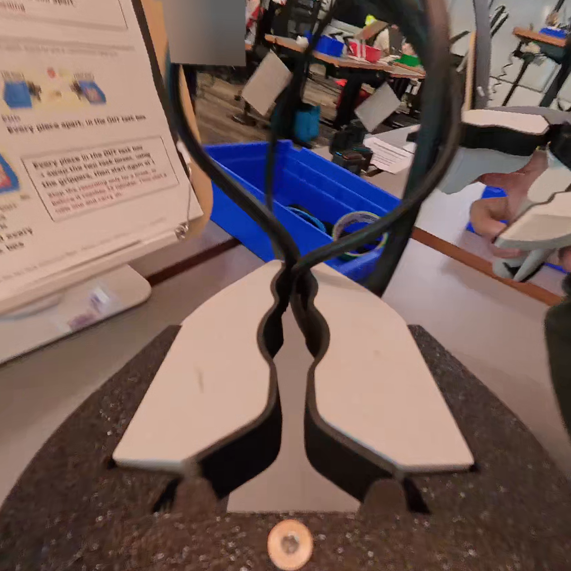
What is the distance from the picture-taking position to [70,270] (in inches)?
10.82

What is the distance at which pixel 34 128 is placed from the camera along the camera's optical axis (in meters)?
0.265

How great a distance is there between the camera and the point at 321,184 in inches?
25.85

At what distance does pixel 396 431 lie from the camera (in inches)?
2.64

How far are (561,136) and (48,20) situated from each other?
1.190 ft

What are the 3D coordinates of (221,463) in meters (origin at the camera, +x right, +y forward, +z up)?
(-0.012, 0.065, -0.032)

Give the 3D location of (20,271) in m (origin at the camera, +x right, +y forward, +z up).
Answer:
(-0.181, 0.254, 0.010)

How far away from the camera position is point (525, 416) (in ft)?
1.336

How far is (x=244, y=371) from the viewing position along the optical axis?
0.264ft

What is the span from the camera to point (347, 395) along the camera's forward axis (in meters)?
0.074

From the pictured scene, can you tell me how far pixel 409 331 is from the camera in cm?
9.2

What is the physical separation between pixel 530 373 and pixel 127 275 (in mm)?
527

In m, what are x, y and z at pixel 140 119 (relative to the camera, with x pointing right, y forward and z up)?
(-0.130, 0.333, 0.148)

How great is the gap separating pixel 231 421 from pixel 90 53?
34.0 centimetres

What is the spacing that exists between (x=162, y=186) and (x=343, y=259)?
1.046 ft

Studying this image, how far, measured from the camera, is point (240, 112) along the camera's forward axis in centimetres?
384.0
